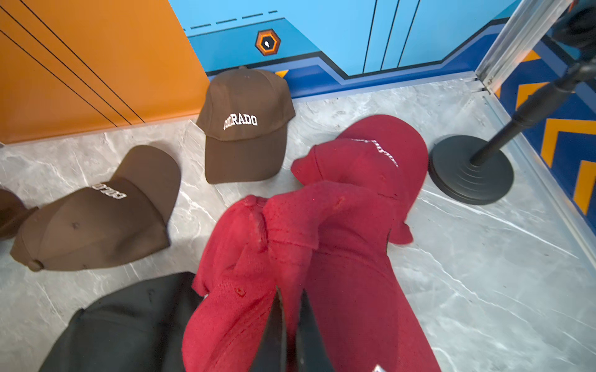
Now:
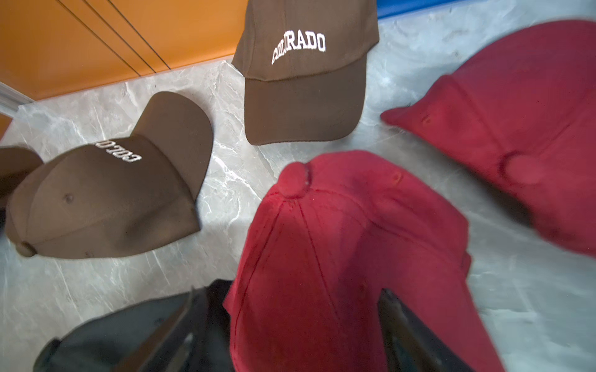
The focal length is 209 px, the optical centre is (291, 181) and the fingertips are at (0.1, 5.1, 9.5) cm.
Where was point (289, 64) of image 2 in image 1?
[234, 132]
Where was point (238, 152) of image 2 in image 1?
[199, 188]
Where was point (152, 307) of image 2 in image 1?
[145, 284]
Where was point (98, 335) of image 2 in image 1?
[111, 302]
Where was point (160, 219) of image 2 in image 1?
[140, 239]
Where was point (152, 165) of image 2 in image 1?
[134, 200]
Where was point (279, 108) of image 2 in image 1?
[228, 160]
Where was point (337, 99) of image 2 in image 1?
[266, 153]
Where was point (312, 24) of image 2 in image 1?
[248, 110]
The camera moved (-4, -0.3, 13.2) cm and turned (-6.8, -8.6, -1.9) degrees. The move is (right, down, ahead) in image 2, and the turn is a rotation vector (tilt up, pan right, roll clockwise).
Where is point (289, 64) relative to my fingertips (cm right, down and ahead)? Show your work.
Match in image 1: (234, 132)
Lens distortion: small
Without the rotation = (234, 132) rotated by (6.8, 8.6, 1.9) degrees = (267, 105)
Shift in y = 105 - 64 = 41 px
Pixels from centre = 105 - 181 = -76 px
Depth = (focal length * move down - pixels from centre * move ahead) / shift = (209 * (-0.3) - (-76) * 13.2) / 41 = (-62.7 - (-1003.2)) / 41 = 940.5 / 41 = 22.9 cm
Right of the camera: about -0.3 cm
Down from the camera: about -11.9 cm
From the fingertips = (right, down, depth) - fingertips = (-0.3, -11.9, 22.9) - (0.1, 5.1, 9.5) = (-0.4, -17.0, 13.4) cm
Would the fingertips close on that exact spot? no
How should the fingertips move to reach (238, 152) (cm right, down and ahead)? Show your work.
Match in image 1: (199, 188)
Lens distortion: small
Without the rotation = (199, 188) rotated by (6.8, 8.6, 1.9) degrees = (234, 161)
Shift in y = 161 - 152 = 9 px, too small to triangulate
Estimated depth: about 27.7 cm
Right of the camera: about -7.1 cm
Down from the camera: about -3.6 cm
From the fingertips = (right, down, depth) - fingertips = (-7.1, -3.6, 27.7) - (0.1, 5.1, 9.5) = (-7.2, -8.7, 18.2) cm
Would the fingertips close on that exact spot? no
